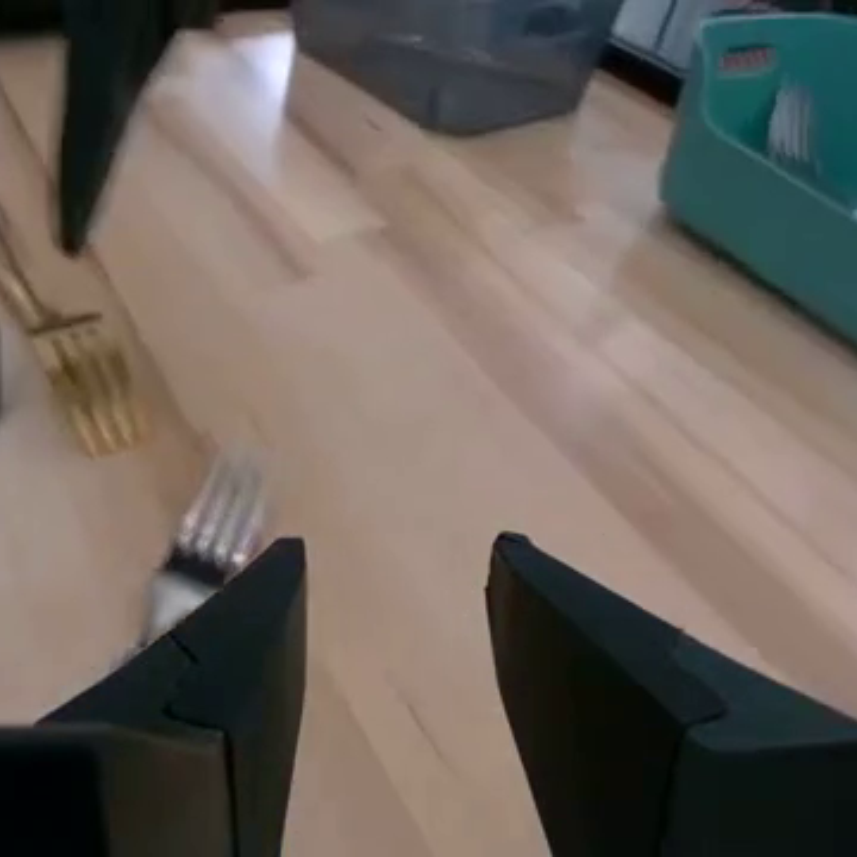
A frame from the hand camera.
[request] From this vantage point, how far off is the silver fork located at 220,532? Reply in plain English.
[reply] 23cm.
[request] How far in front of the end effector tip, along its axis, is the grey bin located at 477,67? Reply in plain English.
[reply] Around 36cm to go.
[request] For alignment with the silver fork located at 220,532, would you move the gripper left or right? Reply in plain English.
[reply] From what I can see, left.
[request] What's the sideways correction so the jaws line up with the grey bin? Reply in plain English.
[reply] 7cm right or so.
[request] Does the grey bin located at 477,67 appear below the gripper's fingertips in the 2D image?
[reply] No.
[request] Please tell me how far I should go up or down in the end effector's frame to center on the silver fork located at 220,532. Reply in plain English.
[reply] Move 5cm down.
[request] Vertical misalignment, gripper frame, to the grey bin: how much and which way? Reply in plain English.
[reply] Just 9cm up.
